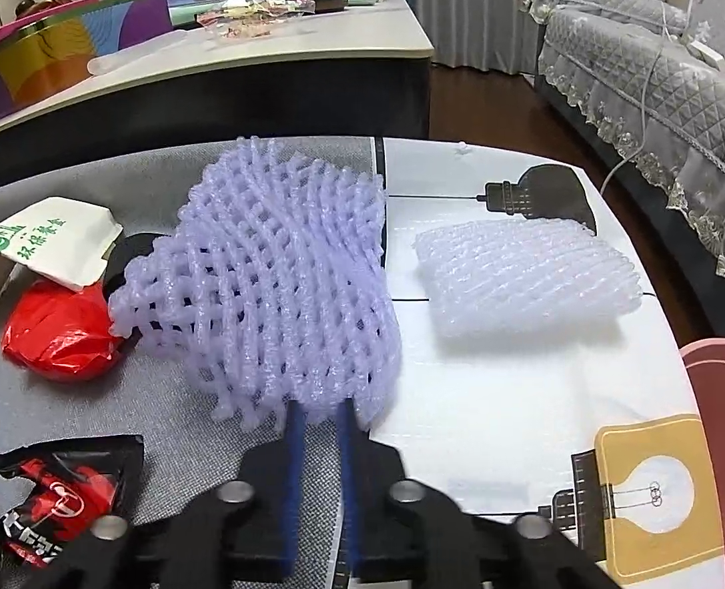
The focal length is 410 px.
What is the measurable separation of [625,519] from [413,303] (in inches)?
5.01

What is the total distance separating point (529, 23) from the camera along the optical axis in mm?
1559

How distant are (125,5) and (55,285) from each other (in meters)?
0.341

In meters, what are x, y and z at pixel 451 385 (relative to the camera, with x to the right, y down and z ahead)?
(0.035, 0.035, 0.152)

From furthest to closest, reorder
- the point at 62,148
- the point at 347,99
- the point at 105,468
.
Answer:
1. the point at 62,148
2. the point at 347,99
3. the point at 105,468

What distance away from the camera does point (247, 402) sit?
12.5cm

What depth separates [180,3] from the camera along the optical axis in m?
0.582

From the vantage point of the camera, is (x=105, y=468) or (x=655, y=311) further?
(x=655, y=311)

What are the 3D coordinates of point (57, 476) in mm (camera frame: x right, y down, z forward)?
(-107, 64, 105)

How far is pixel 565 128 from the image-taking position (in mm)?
1204

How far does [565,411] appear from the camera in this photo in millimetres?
136

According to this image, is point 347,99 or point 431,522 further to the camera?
point 347,99

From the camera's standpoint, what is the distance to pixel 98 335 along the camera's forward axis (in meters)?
0.153

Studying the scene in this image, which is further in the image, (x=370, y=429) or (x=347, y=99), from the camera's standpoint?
(x=347, y=99)

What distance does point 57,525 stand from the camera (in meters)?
0.093

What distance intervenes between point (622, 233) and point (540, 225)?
0.242ft

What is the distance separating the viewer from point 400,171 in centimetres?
21.7

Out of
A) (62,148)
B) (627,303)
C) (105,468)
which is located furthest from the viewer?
(62,148)

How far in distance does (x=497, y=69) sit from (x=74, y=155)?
2.062 metres

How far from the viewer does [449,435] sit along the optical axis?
5.40 inches

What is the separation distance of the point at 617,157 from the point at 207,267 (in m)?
1.010

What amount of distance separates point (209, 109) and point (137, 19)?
26.2 centimetres

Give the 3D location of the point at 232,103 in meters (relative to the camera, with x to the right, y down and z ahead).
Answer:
(-0.074, -0.115, 0.216)
